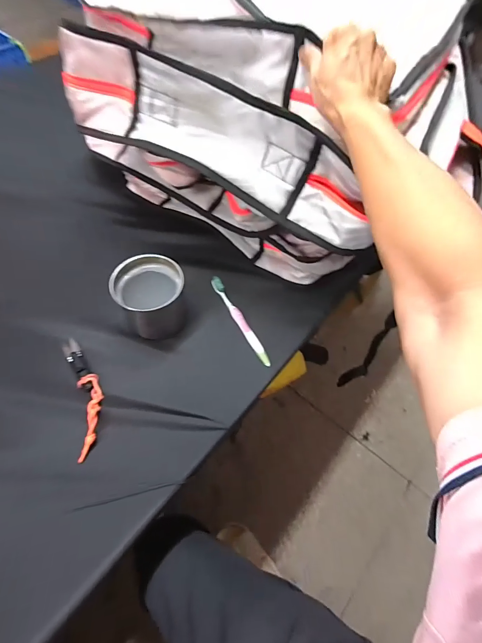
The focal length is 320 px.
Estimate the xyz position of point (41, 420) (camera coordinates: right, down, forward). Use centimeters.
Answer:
(-46.6, 23.1, 75.5)

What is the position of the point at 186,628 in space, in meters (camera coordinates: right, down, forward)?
(-0.070, 0.394, 0.415)

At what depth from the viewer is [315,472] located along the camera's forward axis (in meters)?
1.11

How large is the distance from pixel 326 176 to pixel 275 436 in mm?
965

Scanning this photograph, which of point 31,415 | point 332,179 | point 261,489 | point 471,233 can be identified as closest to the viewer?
point 471,233

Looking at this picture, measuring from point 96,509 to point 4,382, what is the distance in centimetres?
40.0

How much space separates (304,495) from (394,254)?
104.2 centimetres

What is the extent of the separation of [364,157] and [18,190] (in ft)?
2.61

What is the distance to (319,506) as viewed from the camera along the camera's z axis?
3.412ft

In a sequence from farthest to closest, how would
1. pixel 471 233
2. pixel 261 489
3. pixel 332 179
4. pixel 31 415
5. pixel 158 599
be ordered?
pixel 261 489, pixel 31 415, pixel 158 599, pixel 332 179, pixel 471 233

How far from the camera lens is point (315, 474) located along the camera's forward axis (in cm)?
110.8

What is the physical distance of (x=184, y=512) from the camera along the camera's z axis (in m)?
1.00

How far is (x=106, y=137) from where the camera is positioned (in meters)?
0.47

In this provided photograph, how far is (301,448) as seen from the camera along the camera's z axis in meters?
1.14

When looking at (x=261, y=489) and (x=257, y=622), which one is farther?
(x=261, y=489)

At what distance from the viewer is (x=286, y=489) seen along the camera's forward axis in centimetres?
109.4

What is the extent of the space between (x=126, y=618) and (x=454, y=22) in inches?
52.67

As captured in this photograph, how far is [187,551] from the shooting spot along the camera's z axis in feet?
1.47

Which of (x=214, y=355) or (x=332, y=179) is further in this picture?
(x=214, y=355)

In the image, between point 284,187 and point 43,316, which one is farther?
point 43,316

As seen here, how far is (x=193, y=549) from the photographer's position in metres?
0.45

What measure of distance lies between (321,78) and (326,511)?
110.6 centimetres

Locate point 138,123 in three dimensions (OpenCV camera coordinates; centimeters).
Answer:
(-14.1, -27.1, 44.2)
